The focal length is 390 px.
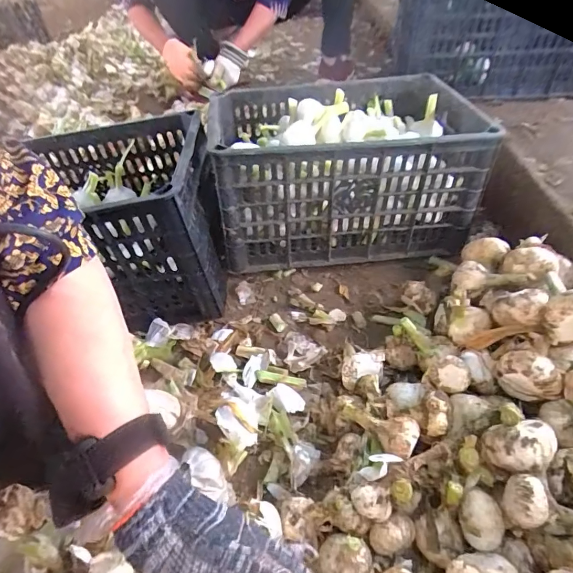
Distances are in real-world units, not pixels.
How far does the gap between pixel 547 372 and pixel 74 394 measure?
1.440 feet

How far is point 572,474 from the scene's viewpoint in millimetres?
362

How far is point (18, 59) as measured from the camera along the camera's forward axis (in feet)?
5.196

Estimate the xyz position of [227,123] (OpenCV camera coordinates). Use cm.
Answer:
(-12.1, -33.4, 80.4)

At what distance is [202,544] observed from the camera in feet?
0.714

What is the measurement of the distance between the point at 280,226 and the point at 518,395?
1.349 feet

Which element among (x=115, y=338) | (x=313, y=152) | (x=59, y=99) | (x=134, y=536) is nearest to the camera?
(x=134, y=536)

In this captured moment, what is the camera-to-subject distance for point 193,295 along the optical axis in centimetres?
58.0

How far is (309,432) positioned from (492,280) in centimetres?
31.7

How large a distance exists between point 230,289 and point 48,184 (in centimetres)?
42.2

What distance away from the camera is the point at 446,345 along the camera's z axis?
511mm

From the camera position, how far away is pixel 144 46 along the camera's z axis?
1.756 m

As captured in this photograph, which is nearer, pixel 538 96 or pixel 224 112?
pixel 224 112

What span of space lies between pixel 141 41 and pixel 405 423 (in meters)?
1.967

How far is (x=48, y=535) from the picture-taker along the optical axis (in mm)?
366

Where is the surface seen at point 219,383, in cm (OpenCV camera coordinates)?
(-9.1, 13.2, 53.3)

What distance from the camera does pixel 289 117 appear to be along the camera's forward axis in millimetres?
764

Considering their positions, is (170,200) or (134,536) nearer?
(134,536)

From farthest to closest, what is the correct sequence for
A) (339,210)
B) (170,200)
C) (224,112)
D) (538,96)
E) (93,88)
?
1. (93,88)
2. (538,96)
3. (224,112)
4. (339,210)
5. (170,200)

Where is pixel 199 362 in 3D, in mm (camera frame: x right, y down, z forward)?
(-127, 111, 570)

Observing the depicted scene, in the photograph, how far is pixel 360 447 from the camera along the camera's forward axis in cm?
42.6

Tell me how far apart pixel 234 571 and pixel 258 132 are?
0.740 metres

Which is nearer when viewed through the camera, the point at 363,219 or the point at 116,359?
the point at 116,359
